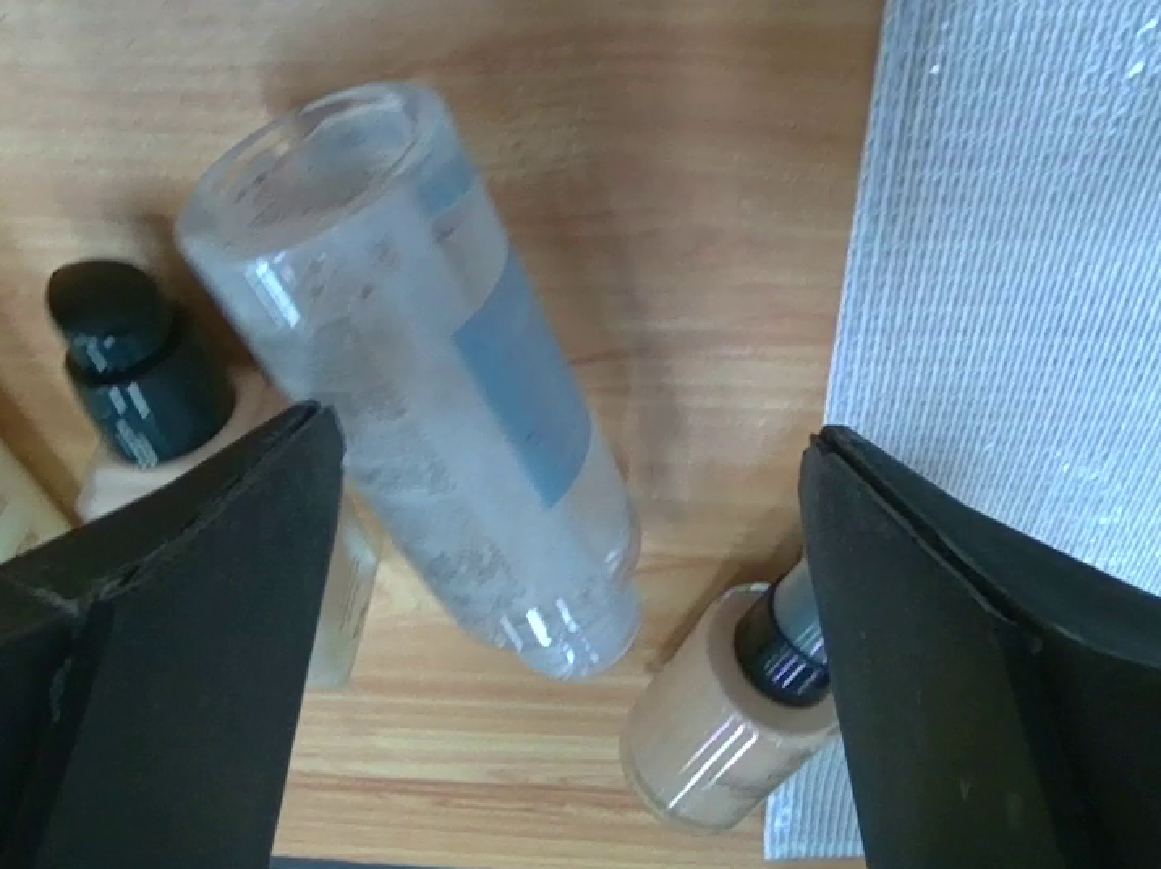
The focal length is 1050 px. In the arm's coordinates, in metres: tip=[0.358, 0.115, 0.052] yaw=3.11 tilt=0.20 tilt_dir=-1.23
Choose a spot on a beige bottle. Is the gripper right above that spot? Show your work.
Beige bottle: at (716, 724)
Where the gripper would land: (574, 380)
Offset right in the picture ≈ 0.028 m
Offset up in the picture ≈ -0.093 m
Picture right, in the arm's axes = (cos(yaw), sin(yaw)) = (cos(3.11), sin(3.11)) = (-1.000, 0.032)
Picture up, in the arm's axes = (-sin(yaw), cos(yaw)) = (-0.032, -1.000)
Move = offset right · picture right + offset up · picture up = 0.028 · (-1.000, 0.032) + (-0.093) · (-0.032, -1.000) = (-0.025, 0.094) m
New position = tip + move = (0.358, 0.115) + (-0.025, 0.094) = (0.333, 0.209) m
Length of the move = √((-0.025)² + 0.094²) = 0.097 m
Lined up (within 0.02 m)? 0.097 ≥ 0.02, so no
